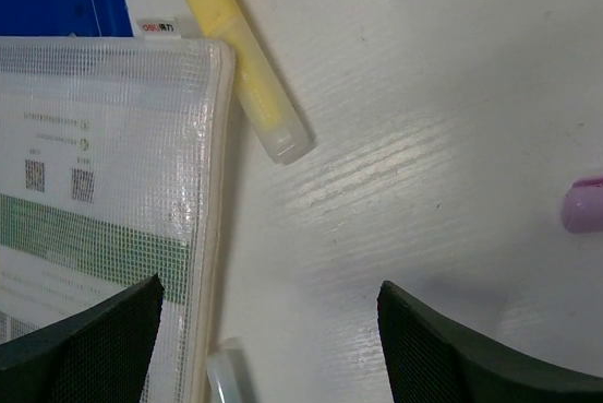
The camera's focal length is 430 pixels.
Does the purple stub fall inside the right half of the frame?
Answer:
Yes
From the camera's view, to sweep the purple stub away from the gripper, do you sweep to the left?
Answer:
No
